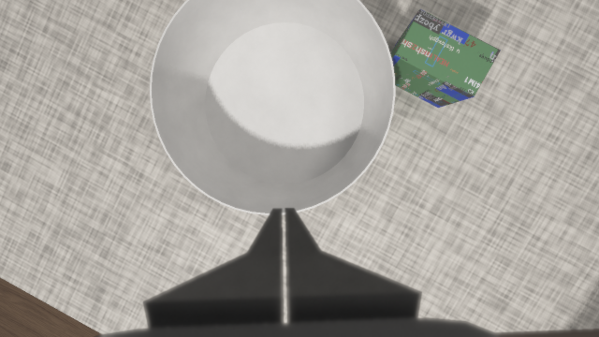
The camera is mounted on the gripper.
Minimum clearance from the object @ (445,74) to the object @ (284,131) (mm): 4 millimeters
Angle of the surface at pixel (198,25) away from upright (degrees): 6 degrees
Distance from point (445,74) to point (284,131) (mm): 213 millimeters
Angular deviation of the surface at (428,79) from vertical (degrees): 1 degree
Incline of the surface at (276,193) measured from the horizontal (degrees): 78 degrees
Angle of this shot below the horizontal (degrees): 84 degrees
